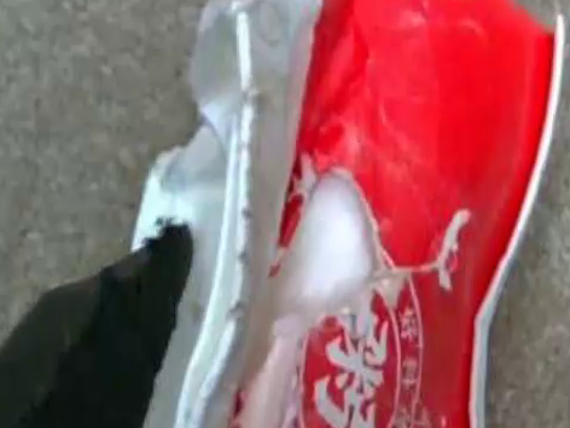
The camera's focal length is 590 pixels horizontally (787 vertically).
viewer distance to the surface at (82, 321) (millimetres): 92
depth order the red-white packet @ (370, 298) vs the surface at (482, 409) - farther: surface at (482, 409)
farther from viewpoint the surface at (69, 32) vs the surface at (60, 394): surface at (69, 32)
measured depth of the surface at (530, 382) (millimetres): 137
